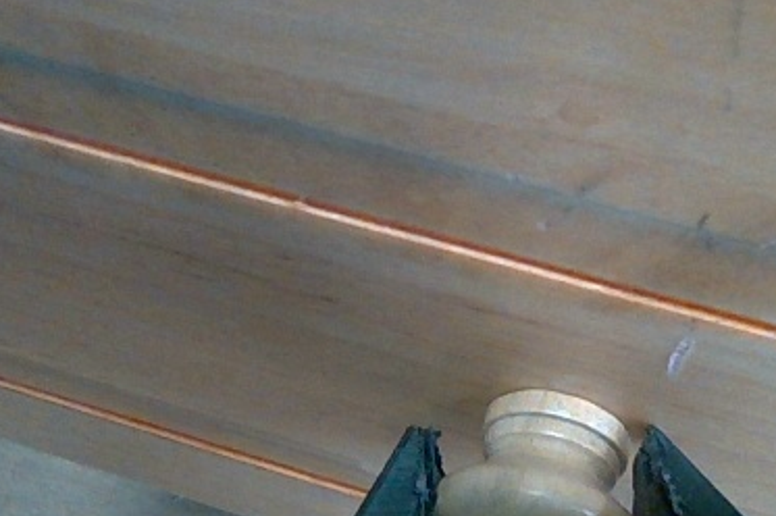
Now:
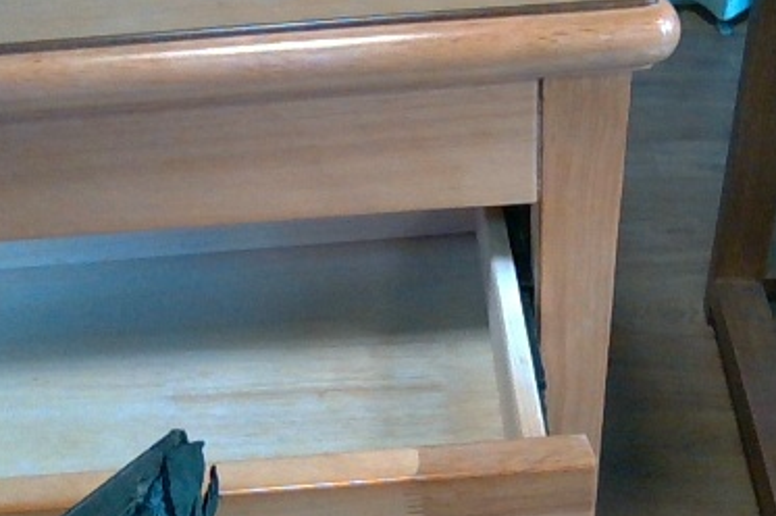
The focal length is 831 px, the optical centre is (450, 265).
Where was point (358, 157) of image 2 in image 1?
out of view
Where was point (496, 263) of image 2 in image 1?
out of view
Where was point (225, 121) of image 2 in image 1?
out of view
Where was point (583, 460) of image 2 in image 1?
out of view
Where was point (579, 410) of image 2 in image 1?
out of view
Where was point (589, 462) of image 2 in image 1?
out of view
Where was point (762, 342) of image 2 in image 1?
out of view
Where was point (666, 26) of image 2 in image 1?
out of view
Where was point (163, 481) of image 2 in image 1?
on the gripper
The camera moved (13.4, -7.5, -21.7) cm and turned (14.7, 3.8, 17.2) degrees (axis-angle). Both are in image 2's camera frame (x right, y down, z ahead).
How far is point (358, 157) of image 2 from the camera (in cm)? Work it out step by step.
In image 1: out of view, so can't triangulate
Estimated depth ≈ 35.9 cm
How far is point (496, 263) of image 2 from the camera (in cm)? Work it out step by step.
In image 1: out of view, so can't triangulate
Estimated depth ≈ 41.3 cm
